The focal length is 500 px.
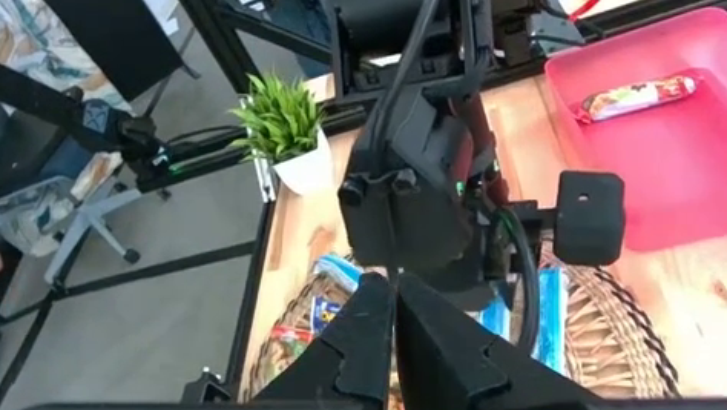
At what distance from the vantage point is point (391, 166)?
22.2 centimetres

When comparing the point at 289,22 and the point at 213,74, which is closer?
the point at 289,22

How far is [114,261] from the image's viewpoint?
2157 millimetres

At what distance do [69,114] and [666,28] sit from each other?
761mm

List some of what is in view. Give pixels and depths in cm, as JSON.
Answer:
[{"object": "pink tray", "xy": [724, 143], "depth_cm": 49.5}]

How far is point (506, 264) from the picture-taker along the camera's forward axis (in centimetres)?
29.4

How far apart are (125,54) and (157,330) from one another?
198.6 centimetres

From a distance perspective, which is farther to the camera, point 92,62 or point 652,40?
point 92,62

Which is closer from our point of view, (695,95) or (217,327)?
(695,95)

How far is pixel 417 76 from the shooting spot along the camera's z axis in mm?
245

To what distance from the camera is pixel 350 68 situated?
27.2cm

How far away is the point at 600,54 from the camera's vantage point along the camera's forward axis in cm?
58.3

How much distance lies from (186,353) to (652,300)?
153.9 centimetres

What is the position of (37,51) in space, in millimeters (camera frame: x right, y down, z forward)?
(-1636, -770, 2463)

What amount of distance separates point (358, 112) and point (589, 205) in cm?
47.1

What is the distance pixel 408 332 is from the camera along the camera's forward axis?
88mm

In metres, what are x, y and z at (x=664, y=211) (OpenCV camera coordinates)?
(0.246, 0.005, 0.409)

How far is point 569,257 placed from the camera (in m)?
0.310
